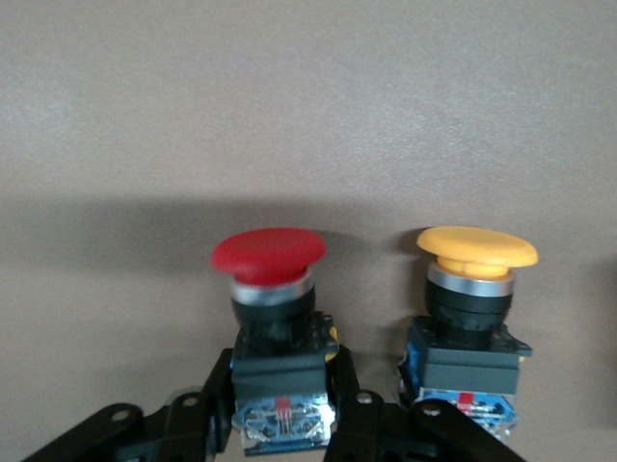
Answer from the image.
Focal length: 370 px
Q1. Which lies at a shorter distance from the camera: pixel x=77, y=96 or the red button at x=271, y=290?
A: pixel x=77, y=96
B: the red button at x=271, y=290
A1. B

Q2. From the camera's point of view, is pixel x=86, y=238 more than 8.7in away?
A: No
B: Yes
A2. A

Q3. Please report the distance between the lens and pixel x=377, y=228.
A: 4in
B: 6in
C: 3in
D: 2in
A3. B

Q4. I need to know which is nearer the camera, the matching yellow button at x=473, y=290 or pixel x=111, y=72.
A: the matching yellow button at x=473, y=290
B: pixel x=111, y=72
A4. A

Q5. Say whether pixel x=265, y=86 is located less than 9in from the camera that shot this.
A: Yes
B: No
A5. A

Q6. How much distance separates the camera from pixel x=505, y=111?
A: 5in
B: 3in
C: 2in
A6. A

Q7. please estimate depth for pixel x=325, y=414
A: 9in
B: 5in
A7. B

